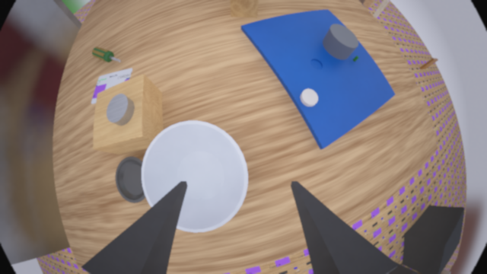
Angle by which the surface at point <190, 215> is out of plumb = 29°
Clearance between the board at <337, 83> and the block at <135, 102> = 14.3 cm
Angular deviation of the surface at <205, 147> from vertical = 48°
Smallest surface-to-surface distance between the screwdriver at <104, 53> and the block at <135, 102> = 7.8 cm
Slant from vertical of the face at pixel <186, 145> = 43°
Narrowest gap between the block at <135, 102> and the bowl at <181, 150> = 0.8 cm
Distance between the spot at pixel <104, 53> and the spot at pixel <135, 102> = 18.1 cm
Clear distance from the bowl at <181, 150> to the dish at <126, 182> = 2.0 cm
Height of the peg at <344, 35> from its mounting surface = 3.1 cm
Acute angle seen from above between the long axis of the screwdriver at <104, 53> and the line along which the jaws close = 27°
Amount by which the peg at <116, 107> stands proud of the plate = 1.2 cm
